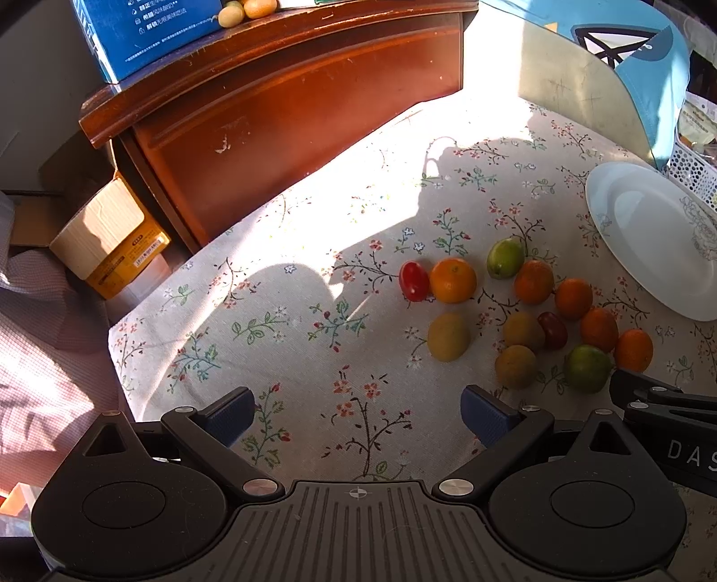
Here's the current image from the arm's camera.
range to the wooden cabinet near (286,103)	11in
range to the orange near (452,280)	8in
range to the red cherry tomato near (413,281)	9in
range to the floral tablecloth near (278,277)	10in
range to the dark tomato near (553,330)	8in
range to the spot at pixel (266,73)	9in
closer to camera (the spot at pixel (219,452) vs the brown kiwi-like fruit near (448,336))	the spot at pixel (219,452)
